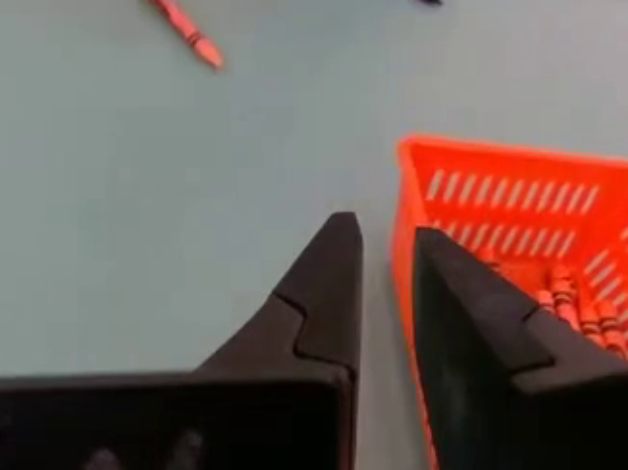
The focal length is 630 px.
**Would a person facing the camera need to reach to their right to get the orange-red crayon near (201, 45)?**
yes

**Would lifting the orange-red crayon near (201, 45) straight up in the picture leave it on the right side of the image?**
no

